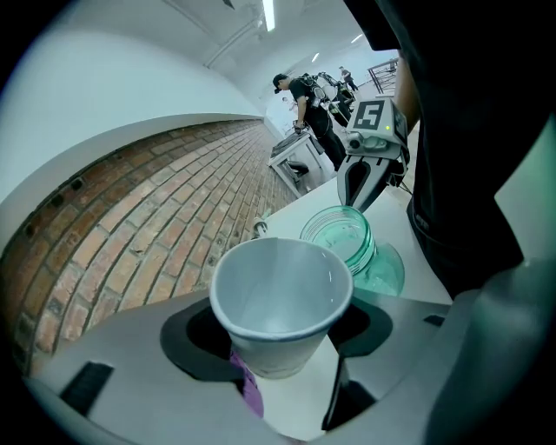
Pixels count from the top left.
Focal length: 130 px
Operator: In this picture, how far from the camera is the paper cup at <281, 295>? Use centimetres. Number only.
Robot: 9.9
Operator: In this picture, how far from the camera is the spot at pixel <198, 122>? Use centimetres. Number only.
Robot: 68.2
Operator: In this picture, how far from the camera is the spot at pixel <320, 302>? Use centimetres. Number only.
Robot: 8.8
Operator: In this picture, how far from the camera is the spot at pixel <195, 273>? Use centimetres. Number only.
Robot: 37.9
